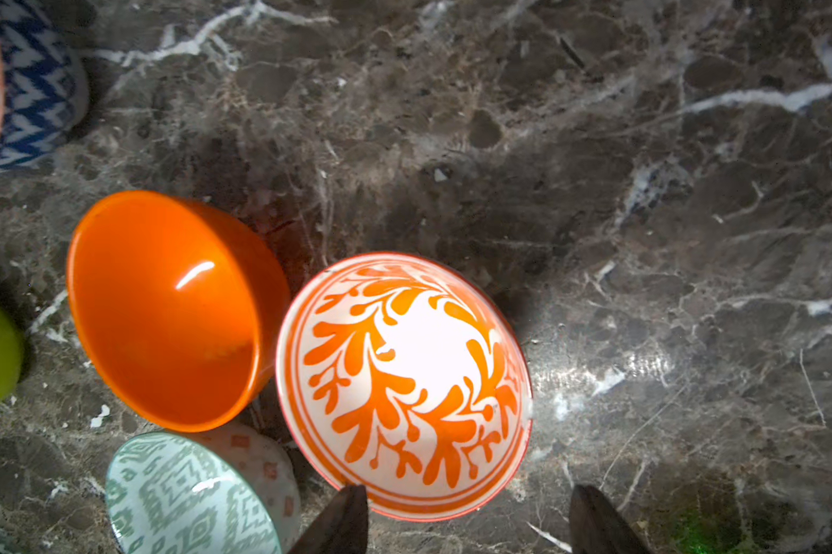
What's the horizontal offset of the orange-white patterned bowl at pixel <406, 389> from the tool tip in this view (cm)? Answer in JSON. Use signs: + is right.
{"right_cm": -3.3}
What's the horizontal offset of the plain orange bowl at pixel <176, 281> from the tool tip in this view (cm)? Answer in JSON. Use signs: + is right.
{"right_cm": -17.0}
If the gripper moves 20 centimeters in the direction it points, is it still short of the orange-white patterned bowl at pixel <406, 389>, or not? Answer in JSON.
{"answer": false}
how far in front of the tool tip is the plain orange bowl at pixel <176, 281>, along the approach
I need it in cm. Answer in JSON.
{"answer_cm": 12.7}
